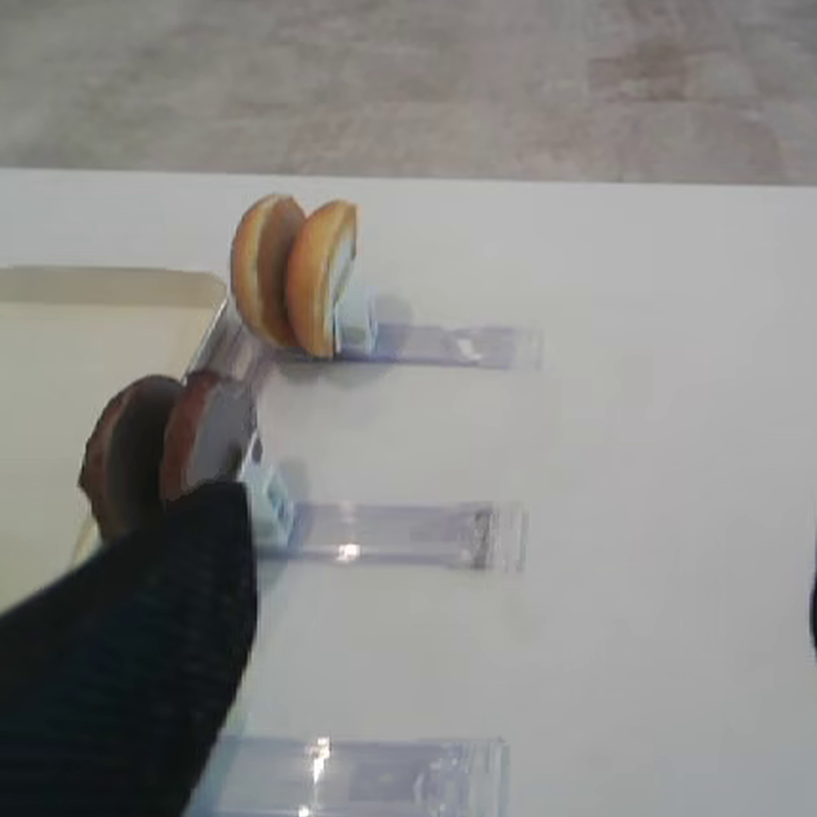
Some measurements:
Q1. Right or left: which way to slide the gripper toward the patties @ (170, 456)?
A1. left

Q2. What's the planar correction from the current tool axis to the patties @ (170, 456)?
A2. left 15.8 cm and down 12.6 cm

